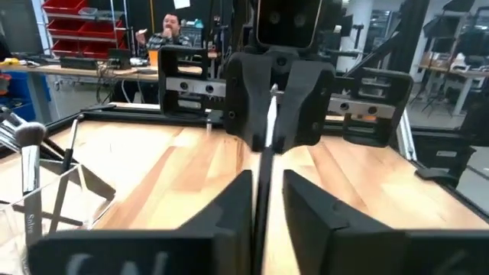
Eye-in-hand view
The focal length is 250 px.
Compute the distance between the fingertips and the makeup brush at x=31, y=131. No need to be exact.
Answer:
266mm
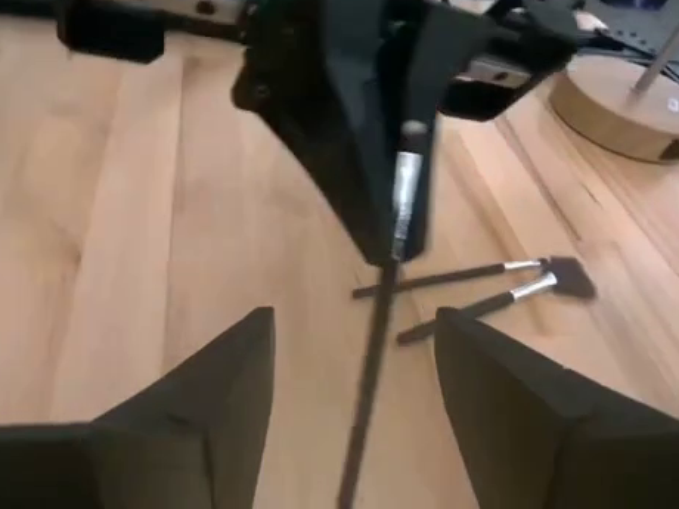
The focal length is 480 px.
Compute the distance between the fingertips and the brush at x=564, y=278. No need to be exact.
Answer:
250mm
